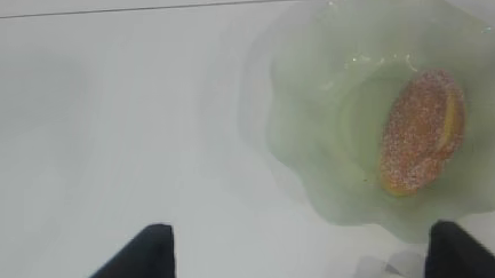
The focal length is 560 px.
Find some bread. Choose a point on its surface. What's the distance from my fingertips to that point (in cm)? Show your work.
Where the fingertips would meet: at (301, 262), depth ≈ 12.0 cm
Bread: at (424, 125), depth ≈ 44.5 cm
Ahead = object depth - fingertip depth = 44.5 - 12.0 = 32.5 cm
Right of the fingertips ≈ 10.4 cm
Down from the fingertips ≈ -2.3 cm
Distance = √(ahead² + right² + down²) = √(32.5² + 10.4² + (-2.3)²) = 34.2 cm
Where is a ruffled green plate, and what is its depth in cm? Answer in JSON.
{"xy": [341, 70], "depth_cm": 51.9}
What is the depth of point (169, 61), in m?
0.535
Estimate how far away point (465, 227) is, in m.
0.483
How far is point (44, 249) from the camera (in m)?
0.482
